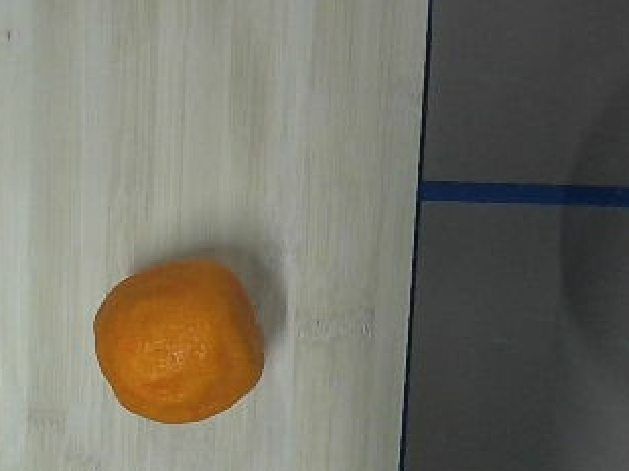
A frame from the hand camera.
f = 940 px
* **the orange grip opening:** 71 millimetres
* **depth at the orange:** 403 millimetres
